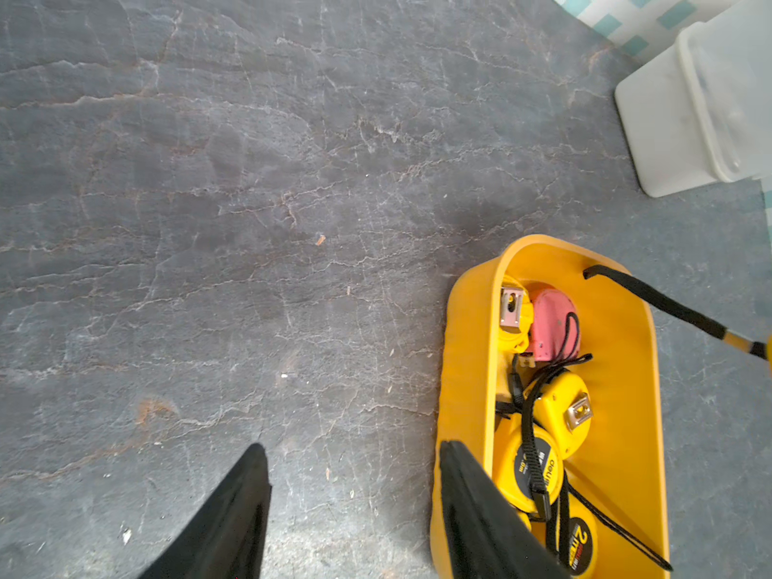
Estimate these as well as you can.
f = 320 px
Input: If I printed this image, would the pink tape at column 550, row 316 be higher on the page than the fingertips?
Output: Yes
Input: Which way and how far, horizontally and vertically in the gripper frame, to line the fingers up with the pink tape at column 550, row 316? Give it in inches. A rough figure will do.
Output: Right by 7 in; down by 2 in
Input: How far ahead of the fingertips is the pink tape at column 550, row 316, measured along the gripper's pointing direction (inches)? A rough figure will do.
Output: 6 in
